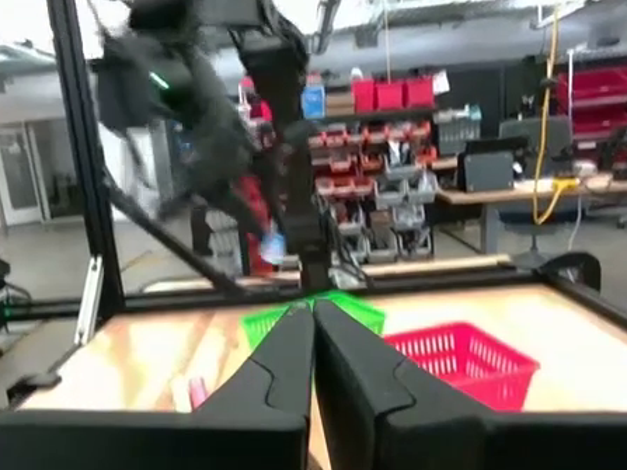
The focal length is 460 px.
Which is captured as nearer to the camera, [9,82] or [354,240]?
[354,240]

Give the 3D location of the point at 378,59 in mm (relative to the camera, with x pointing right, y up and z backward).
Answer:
(559, 1559, -4126)

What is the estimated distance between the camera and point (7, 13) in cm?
350.2

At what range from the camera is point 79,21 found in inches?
26.41

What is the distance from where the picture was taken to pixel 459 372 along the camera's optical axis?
0.493 meters

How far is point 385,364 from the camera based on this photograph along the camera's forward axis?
72mm

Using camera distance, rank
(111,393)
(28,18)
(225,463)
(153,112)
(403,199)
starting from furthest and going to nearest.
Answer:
(28,18), (403,199), (111,393), (153,112), (225,463)

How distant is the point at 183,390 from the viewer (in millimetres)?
502

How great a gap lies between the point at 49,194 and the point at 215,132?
177.49 inches

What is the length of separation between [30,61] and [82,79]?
4.147 metres

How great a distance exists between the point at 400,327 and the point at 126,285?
0.504m

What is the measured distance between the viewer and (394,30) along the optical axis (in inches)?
160.85

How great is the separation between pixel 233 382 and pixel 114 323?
29.19 inches

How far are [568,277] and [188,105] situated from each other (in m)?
0.646

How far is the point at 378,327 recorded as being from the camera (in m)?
0.566

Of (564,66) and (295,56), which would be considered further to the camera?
(564,66)

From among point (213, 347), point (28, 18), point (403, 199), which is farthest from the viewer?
point (28, 18)

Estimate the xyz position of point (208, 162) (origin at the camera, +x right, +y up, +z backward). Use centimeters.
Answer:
(-9.1, 6.2, -38.2)

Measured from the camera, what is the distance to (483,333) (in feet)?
1.565

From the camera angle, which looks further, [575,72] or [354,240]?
[575,72]

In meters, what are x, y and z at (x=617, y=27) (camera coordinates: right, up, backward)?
(2.480, 1.706, -4.016)

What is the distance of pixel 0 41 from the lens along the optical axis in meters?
3.771

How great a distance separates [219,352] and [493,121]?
378.8cm
